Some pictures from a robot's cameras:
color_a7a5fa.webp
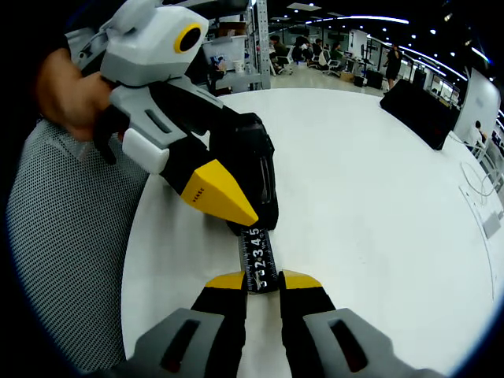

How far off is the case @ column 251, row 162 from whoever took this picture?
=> 109 mm.
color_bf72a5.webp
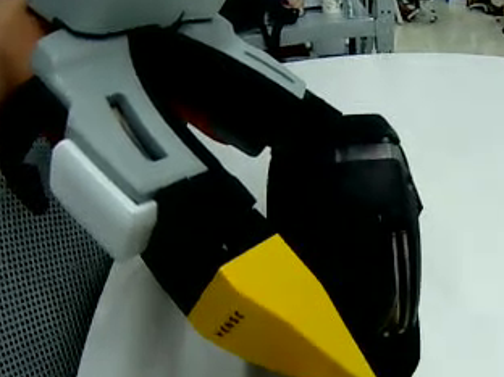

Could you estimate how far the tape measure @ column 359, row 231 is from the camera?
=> 83 mm.
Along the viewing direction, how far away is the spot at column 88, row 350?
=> 164 mm.
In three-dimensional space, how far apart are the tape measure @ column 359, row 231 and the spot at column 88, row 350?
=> 167 mm.
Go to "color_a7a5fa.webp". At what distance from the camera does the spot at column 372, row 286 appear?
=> 104 mm.
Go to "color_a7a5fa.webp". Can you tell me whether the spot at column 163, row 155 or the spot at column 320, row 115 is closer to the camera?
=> The spot at column 163, row 155.
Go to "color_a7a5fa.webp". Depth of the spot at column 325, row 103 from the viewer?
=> 336 mm.
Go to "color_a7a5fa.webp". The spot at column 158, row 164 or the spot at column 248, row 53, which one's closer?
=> The spot at column 158, row 164.
